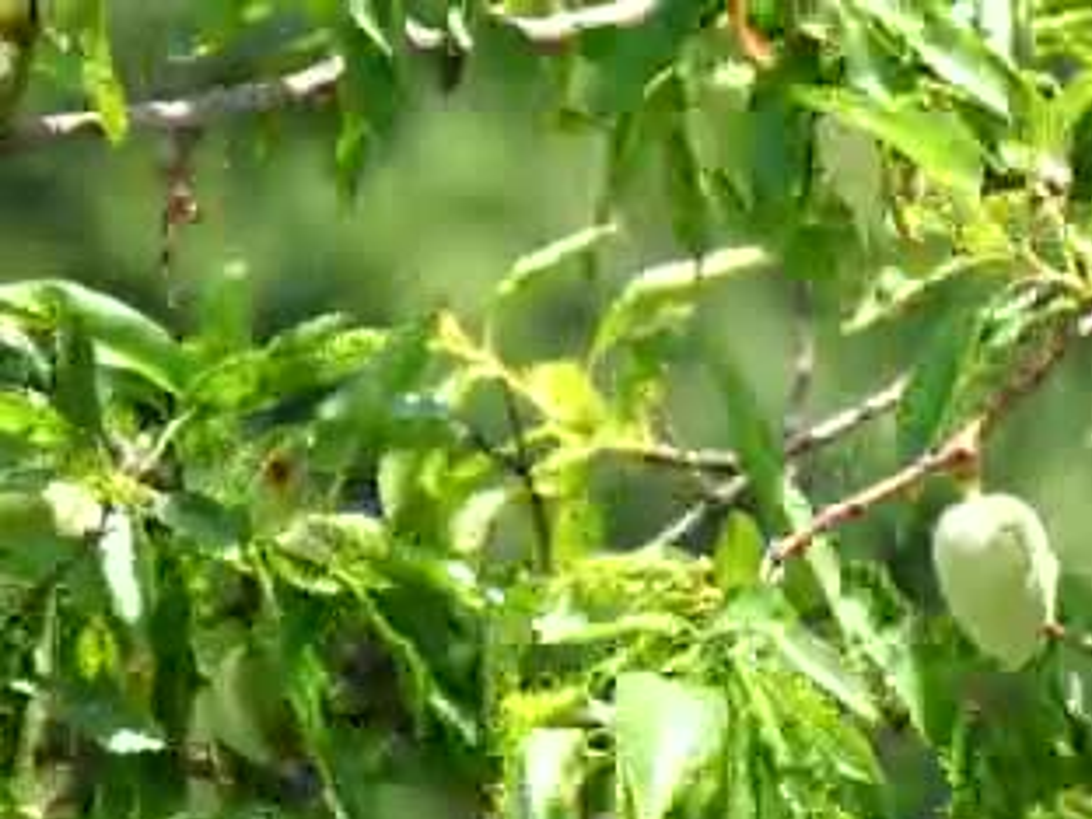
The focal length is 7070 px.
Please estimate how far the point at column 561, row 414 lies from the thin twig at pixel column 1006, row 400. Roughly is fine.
It's about 0.3 meters.

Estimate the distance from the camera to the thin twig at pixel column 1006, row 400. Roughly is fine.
About 1.6 meters from the camera.

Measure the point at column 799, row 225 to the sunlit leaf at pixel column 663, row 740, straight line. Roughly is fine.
Somewhere around 0.3 meters.

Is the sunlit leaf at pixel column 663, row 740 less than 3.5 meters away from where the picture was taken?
yes

